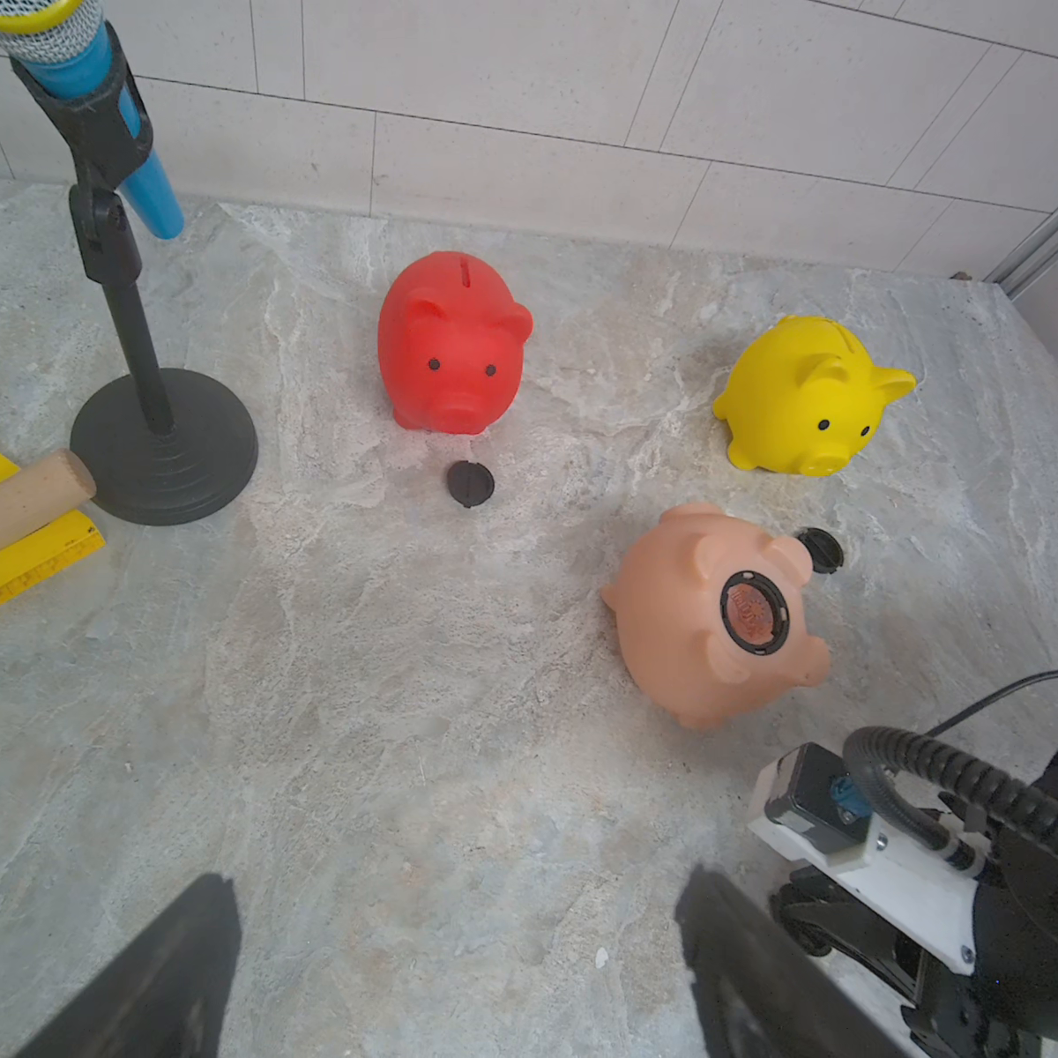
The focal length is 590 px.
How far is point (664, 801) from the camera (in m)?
0.347
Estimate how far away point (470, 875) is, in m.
0.311
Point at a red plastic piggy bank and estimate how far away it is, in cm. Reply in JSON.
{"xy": [457, 324], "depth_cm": 37.2}
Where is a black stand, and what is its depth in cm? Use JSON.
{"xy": [163, 431], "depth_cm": 36.9}
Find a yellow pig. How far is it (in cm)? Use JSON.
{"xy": [803, 398], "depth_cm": 42.9}
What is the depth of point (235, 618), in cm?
34.7
